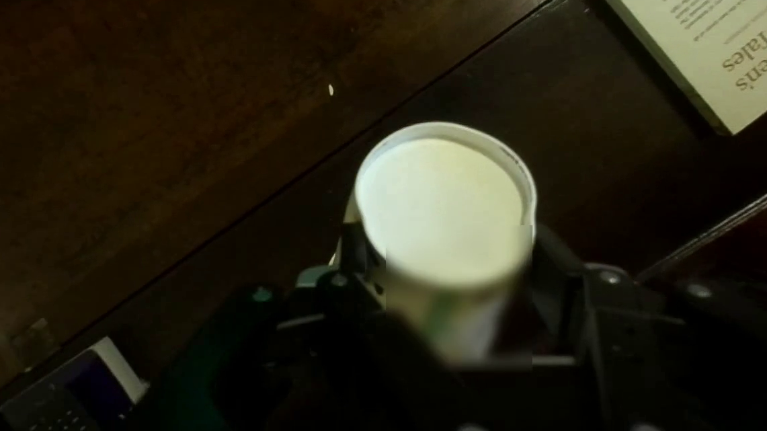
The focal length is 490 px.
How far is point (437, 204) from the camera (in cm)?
15.8
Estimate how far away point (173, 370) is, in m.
0.092
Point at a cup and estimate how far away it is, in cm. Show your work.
Location: (442, 201)
Opposite edges: (352, 194), (521, 272)
Span in pixels = √((521 - 352)² + (272 - 194)²) = 186 px
Real span ≈ 5.7 cm
Distance = focal length × real span / span in pixels = 490 × 5.7 / 186 = 15.0 cm
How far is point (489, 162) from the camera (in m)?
0.167
